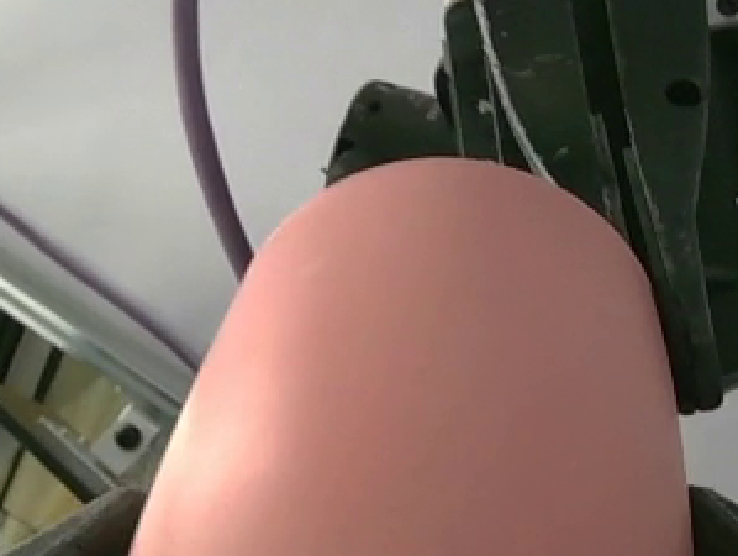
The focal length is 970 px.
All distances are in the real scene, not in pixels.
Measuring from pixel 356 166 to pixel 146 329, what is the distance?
21.92 inches

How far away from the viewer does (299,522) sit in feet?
0.310

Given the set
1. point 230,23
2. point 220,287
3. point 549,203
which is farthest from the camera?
point 220,287

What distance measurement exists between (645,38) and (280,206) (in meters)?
0.541

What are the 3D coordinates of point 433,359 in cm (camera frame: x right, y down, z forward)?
(0.7, 0.9, 10.8)

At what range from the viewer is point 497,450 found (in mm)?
100

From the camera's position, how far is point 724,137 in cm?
22.5

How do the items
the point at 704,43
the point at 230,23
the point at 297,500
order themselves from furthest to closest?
the point at 230,23 → the point at 704,43 → the point at 297,500

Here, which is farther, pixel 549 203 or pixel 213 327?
pixel 213 327

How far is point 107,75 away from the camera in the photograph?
749 millimetres

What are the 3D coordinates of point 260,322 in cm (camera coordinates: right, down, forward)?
(-1.4, 0.6, 12.3)

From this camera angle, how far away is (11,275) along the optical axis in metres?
0.837

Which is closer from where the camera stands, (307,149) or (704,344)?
(704,344)

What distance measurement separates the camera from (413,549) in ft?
0.299

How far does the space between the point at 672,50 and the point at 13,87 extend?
680 mm

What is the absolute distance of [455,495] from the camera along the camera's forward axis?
0.314 feet

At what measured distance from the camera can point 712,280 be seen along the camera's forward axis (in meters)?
0.213

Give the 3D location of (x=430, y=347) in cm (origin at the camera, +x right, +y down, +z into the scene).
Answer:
(0.7, 0.8, 10.9)

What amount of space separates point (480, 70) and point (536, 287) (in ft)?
0.396

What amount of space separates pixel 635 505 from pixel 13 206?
80.6 cm

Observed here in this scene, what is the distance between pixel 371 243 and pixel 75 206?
72.8cm

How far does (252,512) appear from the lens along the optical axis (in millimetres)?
97

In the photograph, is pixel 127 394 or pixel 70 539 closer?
pixel 70 539
